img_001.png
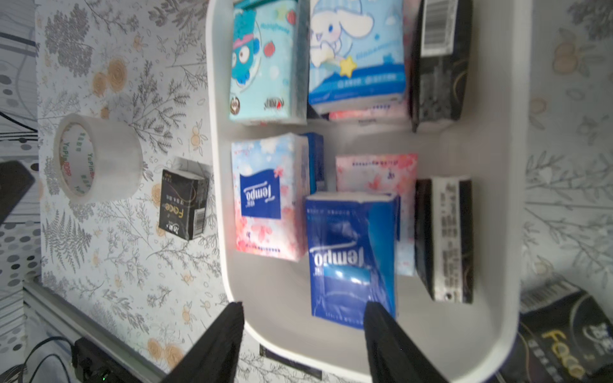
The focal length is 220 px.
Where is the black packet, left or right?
left
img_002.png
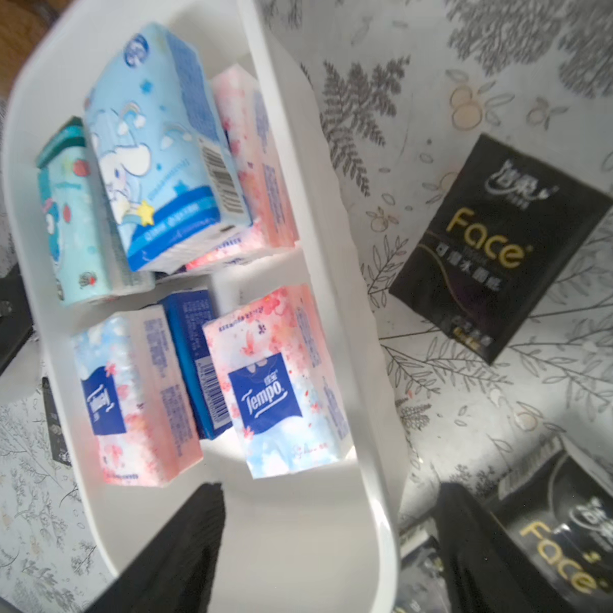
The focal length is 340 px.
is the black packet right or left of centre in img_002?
right
